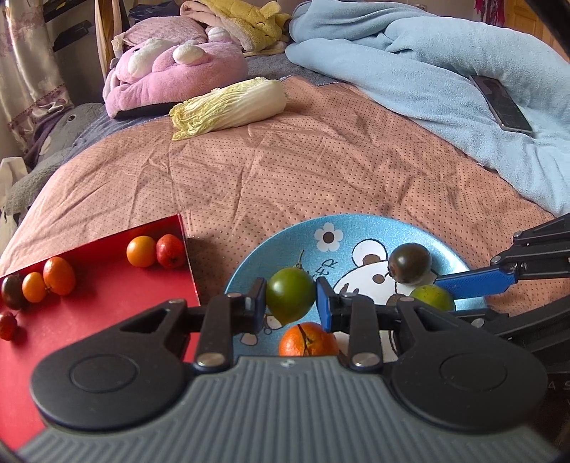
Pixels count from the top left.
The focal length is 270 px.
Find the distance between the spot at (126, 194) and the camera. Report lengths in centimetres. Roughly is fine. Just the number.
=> 32
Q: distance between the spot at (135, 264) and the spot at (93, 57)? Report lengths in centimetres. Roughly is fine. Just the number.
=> 186
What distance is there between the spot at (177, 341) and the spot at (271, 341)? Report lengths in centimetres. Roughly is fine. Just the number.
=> 12
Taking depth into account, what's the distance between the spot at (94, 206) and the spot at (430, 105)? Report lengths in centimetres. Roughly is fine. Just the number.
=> 55
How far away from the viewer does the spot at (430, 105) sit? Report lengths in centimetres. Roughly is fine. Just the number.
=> 37
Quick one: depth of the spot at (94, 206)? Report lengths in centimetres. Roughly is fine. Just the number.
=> 30
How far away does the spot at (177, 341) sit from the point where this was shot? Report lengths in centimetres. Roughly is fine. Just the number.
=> 8
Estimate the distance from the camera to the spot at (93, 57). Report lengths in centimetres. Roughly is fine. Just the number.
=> 115
